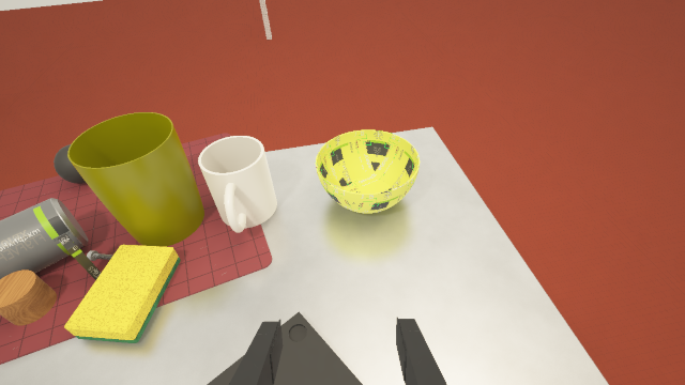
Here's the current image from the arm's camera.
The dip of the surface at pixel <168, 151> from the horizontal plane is 90°.
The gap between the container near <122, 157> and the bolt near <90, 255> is 1 inch.
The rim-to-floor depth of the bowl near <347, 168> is 2 inches.
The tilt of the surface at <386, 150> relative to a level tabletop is 70°.
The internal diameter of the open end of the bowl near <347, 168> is 5 inches.
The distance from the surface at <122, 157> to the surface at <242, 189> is 6 inches.
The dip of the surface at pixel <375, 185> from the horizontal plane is 0°.
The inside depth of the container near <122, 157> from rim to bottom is 5 inches.
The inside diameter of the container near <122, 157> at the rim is 4 inches.
